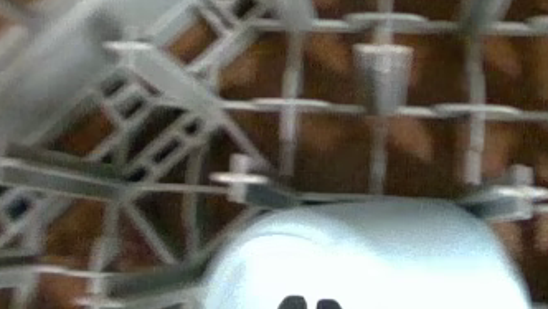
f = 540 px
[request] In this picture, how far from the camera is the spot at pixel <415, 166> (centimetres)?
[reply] 22.7
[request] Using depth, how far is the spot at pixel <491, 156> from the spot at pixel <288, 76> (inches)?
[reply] 3.7
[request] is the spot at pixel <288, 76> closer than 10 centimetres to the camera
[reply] No
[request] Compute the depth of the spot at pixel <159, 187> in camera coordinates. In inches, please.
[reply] 9.1
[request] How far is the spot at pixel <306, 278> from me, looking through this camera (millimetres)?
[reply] 123
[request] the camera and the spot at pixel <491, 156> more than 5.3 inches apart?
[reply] Yes
